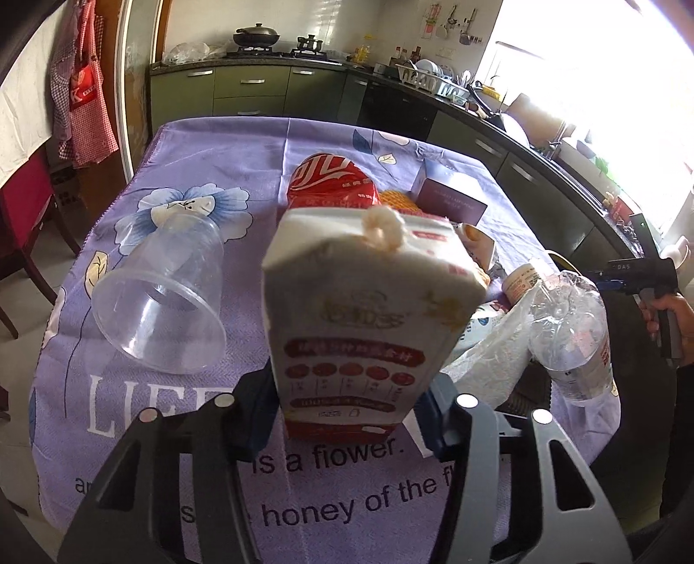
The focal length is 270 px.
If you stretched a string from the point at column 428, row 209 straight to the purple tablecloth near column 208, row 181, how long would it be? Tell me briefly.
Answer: ~24.9 centimeters
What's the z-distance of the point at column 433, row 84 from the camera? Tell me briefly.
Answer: Estimated at 113.5 centimeters.
